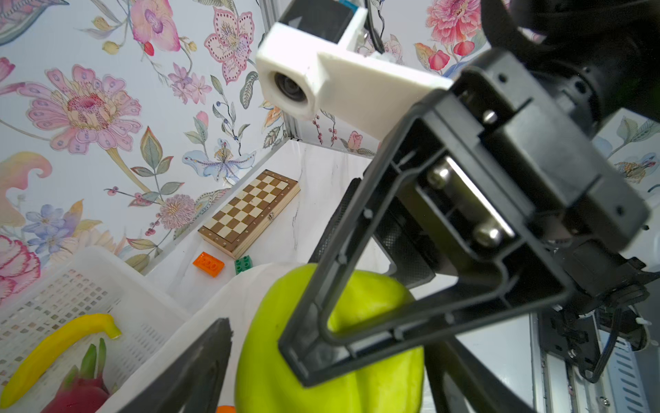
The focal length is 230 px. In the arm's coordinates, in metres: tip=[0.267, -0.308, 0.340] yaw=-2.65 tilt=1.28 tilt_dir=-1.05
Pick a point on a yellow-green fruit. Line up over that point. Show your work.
Yellow-green fruit: pixel (383, 388)
Spot straight below the gripper: (325, 334)
Offset right in the picture ≈ 0.019 m
Offset up in the picture ≈ -0.019 m
Picture right, in the arm's axes = (cos(yaw), sin(yaw)) = (cos(-2.65), sin(-2.65)) = (-0.882, -0.472)
Picture up, in the arm's axes = (-sin(yaw), cos(yaw)) = (0.472, -0.882)
Move = offset right × picture right + offset up × picture up = 0.019 × (-0.882, -0.472) + (-0.019) × (0.472, -0.882) = (-0.026, 0.008) m
New position = tip + move = (0.267, -0.308) + (-0.026, 0.008) = (0.241, -0.300) m
Length of the move = √((-0.026)² + 0.008²) = 0.027 m
Lined up before moving (within 0.02 m)? 0.027 ≥ 0.02, so no
